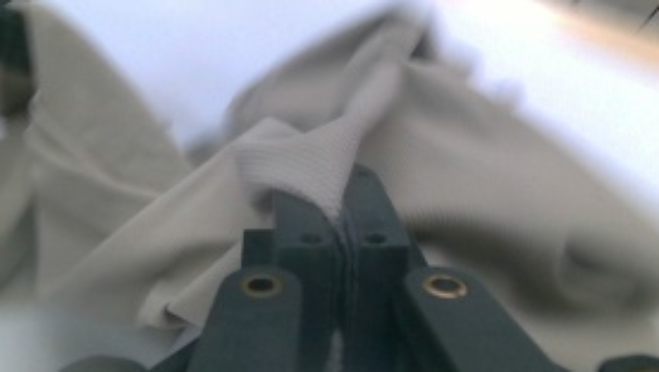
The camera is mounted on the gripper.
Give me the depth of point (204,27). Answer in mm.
403 millimeters
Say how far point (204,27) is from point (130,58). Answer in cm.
7 centimeters
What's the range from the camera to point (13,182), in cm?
20 centimeters
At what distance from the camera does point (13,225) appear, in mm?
208 millimeters
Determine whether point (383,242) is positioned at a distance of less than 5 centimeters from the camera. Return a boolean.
false
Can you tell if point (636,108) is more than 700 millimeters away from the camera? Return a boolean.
false
